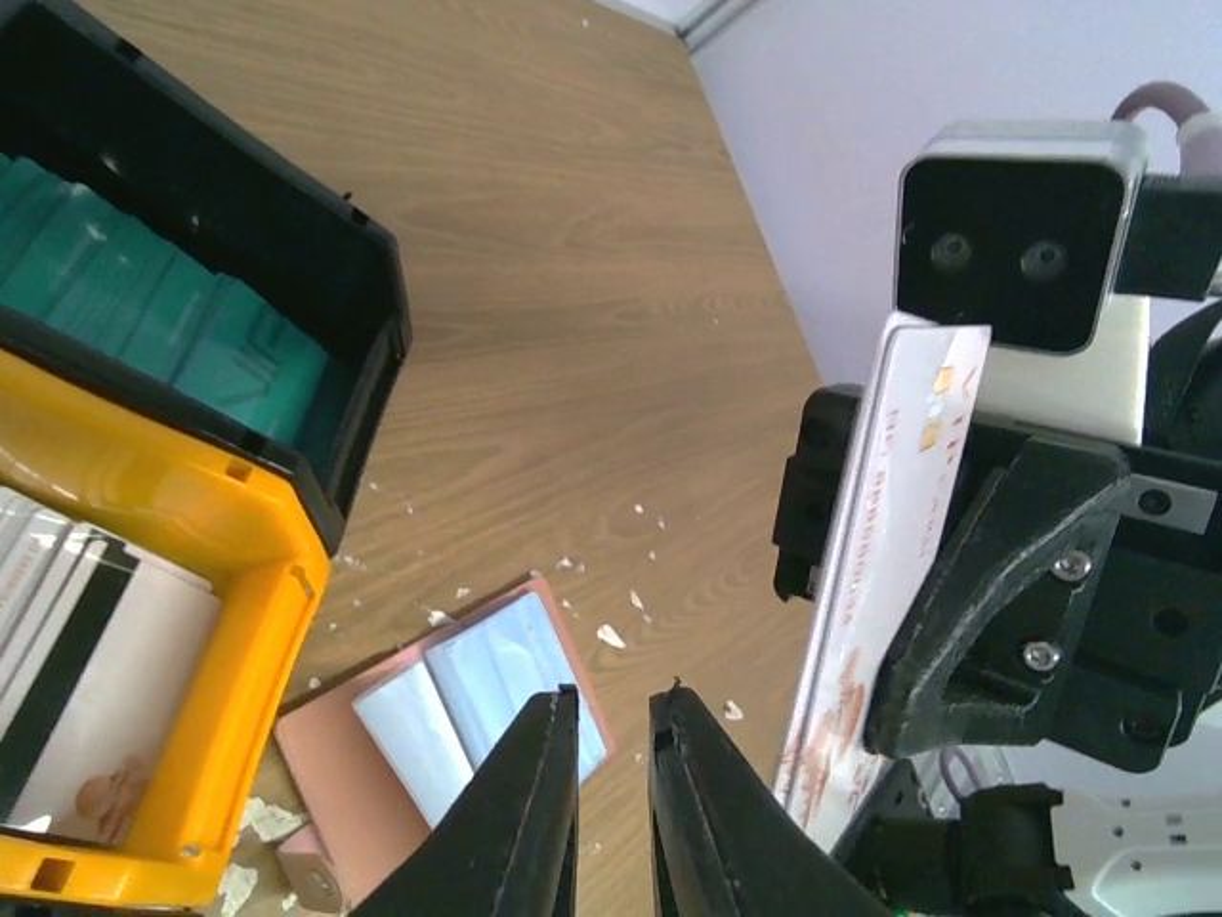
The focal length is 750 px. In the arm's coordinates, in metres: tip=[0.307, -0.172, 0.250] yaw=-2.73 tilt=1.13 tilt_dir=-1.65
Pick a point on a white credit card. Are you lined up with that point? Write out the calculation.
White credit card: at (913, 415)
Where the gripper would land if lowered straight down: (118, 804)
Error right in the picture ≈ 0.010 m
Error up in the picture ≈ 0.034 m
Picture right, in the arm's axes = (cos(yaw), sin(yaw)) = (cos(-2.73), sin(-2.73)) = (-0.916, -0.400)
Picture up, in the arm's axes = (-sin(yaw), cos(yaw)) = (0.400, -0.916)
Move = error right × picture right + error up × picture up = 0.010 × (-0.916, -0.400) + 0.034 × (0.400, -0.916) = (0.004, -0.035) m
Target = tip + move = (0.307, -0.172) + (0.004, -0.035) = (0.311, -0.207) m
Distance to move = √(0.004² + (-0.035)²) = 0.035 m
Lined up (within 0.02 m)? 0.035 ≥ 0.02, so no
